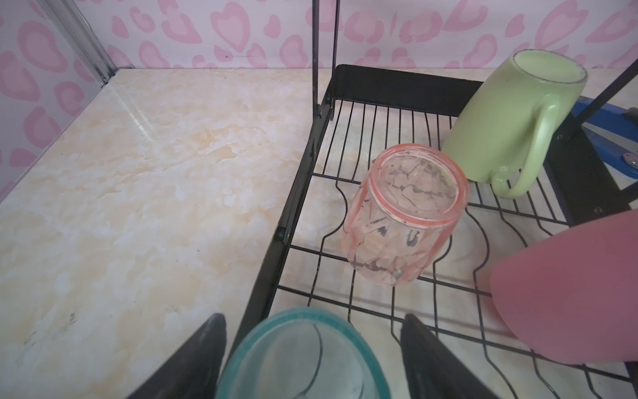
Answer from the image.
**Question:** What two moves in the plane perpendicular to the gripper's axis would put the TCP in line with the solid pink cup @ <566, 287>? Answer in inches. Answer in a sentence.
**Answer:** The sideways and vertical offset from the gripper's axis to the solid pink cup @ <566, 287> is 6.4in to the right and 0.8in down.

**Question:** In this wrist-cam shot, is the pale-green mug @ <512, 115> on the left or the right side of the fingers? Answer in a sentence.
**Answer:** The pale-green mug @ <512, 115> lies to the gripper's right.

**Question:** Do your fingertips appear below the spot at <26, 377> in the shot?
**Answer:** No.

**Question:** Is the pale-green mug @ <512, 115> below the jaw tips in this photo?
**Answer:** No.

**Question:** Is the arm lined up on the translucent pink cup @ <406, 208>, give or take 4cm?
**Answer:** No.

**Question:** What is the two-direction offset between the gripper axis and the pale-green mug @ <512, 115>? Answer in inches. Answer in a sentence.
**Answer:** The alignment correction needed for the pale-green mug @ <512, 115> in gripper coordinates is 7.3in to the right and 2.4in up.

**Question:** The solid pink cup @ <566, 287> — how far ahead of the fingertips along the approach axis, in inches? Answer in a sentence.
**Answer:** In the pointing direction, the distance still to close between the jaws and the solid pink cup @ <566, 287> is 1.5in.

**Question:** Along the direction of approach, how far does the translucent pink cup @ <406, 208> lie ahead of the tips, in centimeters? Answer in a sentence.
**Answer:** The remaining forward travel before the fingers are even with the translucent pink cup @ <406, 208> is 6.0cm.

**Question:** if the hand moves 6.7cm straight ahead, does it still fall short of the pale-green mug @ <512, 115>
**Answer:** Yes.

